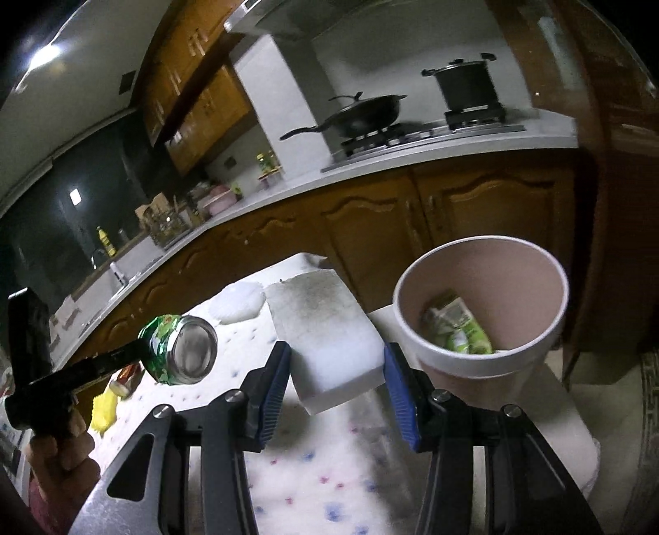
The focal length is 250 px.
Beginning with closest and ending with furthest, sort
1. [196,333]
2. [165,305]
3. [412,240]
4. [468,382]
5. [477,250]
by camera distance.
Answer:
[196,333] < [468,382] < [477,250] < [412,240] < [165,305]

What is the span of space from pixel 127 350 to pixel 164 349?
0.060 meters

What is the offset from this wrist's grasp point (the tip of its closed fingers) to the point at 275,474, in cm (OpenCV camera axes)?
(-5.4, 13.6, 4.5)

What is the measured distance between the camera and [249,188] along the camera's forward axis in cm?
181.7

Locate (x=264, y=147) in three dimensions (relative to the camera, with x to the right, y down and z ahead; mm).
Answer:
(-484, -932, 1536)

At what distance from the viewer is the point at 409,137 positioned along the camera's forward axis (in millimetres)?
730

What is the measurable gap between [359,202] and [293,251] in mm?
457

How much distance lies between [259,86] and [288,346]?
1.388m

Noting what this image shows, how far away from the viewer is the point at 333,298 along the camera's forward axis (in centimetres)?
14.2

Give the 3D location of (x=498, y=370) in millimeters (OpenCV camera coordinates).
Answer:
(140, 75, 172)

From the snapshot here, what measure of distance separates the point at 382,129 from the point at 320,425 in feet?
3.306

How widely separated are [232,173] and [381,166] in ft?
5.588

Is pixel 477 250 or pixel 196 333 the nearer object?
pixel 196 333

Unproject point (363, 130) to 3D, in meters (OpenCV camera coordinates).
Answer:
(0.115, -0.591, 0.858)

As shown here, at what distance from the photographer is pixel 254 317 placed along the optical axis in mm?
429

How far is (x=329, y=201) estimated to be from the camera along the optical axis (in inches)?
33.95

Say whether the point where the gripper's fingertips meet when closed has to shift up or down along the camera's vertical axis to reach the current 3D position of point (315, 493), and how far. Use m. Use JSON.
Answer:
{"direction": "down", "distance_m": 0.132}

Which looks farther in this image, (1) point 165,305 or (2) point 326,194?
(1) point 165,305

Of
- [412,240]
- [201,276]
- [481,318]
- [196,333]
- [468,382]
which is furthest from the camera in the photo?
[201,276]

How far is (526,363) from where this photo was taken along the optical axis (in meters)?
0.164

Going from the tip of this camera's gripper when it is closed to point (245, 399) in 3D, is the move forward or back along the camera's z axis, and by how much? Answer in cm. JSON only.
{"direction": "back", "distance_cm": 5.6}

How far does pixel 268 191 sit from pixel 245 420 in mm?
1405

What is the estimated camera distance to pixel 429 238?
2.399ft

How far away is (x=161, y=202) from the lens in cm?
157.1

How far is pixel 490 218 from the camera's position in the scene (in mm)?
579

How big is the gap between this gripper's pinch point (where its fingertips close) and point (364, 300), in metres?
0.984
